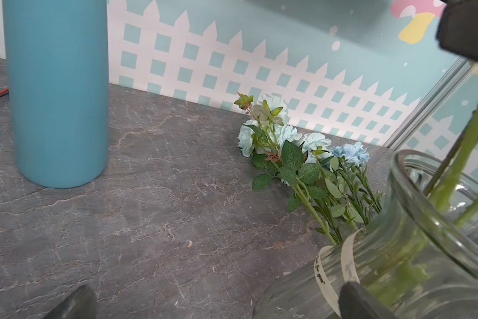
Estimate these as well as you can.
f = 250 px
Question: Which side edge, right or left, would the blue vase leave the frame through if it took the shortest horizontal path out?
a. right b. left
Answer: b. left

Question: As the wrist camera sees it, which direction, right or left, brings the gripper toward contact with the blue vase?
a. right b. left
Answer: b. left

